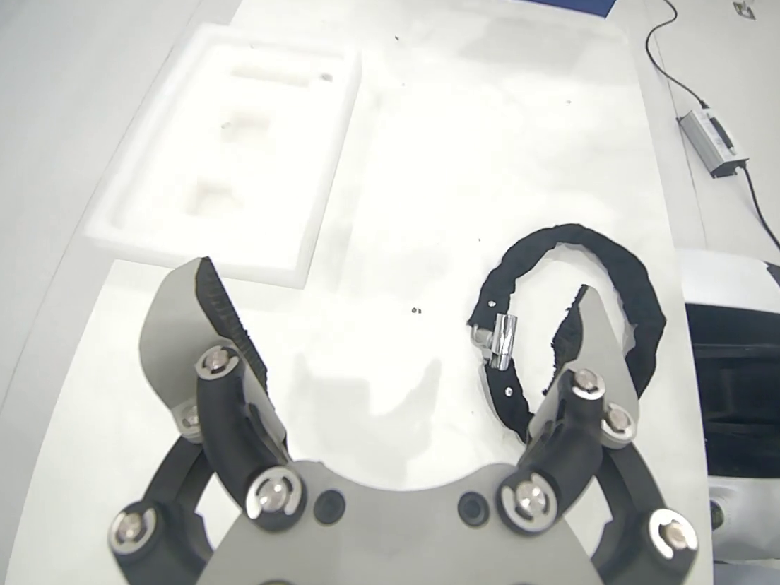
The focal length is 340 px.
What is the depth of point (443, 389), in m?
0.305
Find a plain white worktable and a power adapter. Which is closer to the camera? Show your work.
Plain white worktable: at (499, 120), depth ≈ 43.0 cm
Power adapter: at (701, 125), depth ≈ 123.9 cm
Compare the depths: 43.0 < 123.9
Closer to the camera: plain white worktable
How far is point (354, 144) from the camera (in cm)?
39.9
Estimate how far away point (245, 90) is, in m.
0.378
